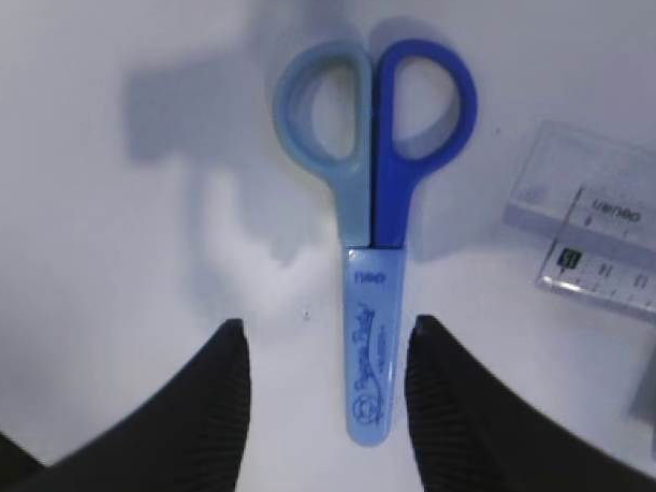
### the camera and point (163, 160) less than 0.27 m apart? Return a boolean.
true

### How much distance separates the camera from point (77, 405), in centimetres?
roughly 18.9 cm

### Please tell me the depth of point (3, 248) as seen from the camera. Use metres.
roughly 0.170 m

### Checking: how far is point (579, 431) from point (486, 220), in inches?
roughly 3.1 in

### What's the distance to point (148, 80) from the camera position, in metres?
roughly 0.147 m

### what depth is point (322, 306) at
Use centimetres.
roughly 16.6 cm

